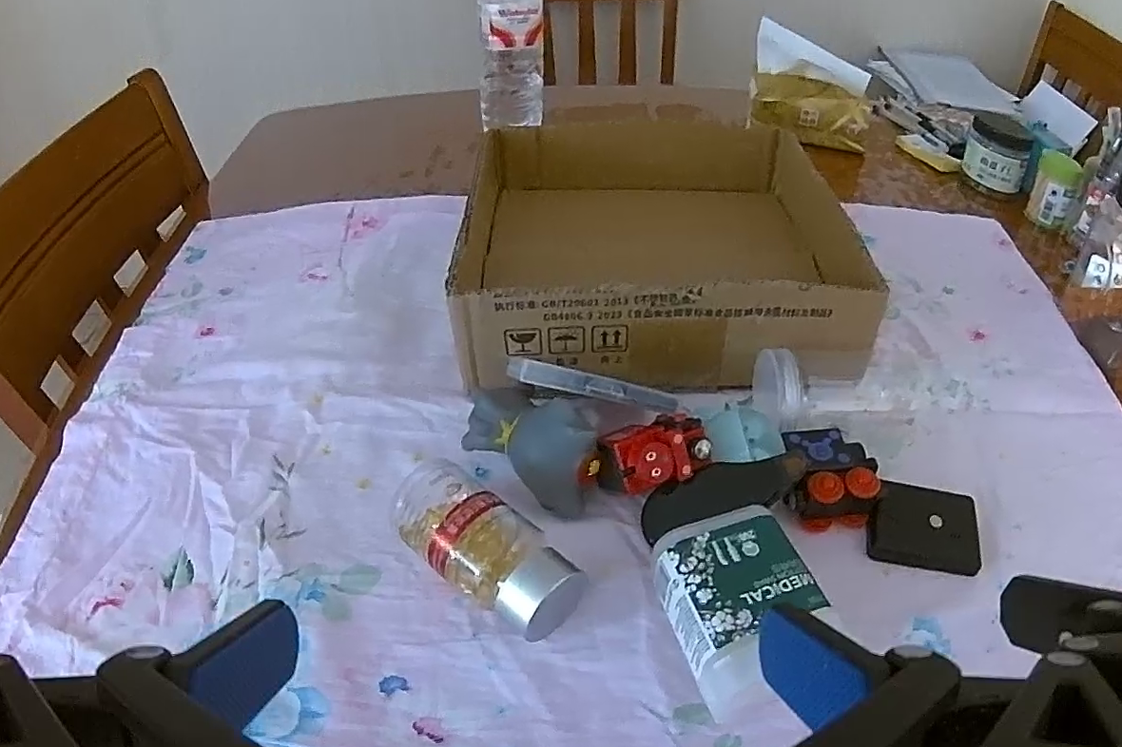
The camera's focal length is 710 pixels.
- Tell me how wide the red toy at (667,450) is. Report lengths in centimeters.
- around 3.1 cm
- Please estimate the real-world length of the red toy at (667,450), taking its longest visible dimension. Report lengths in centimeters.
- around 5.5 cm
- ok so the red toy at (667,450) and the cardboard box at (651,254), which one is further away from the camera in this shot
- the cardboard box
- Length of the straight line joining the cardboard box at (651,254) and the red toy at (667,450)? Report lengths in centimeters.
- around 22.3 cm
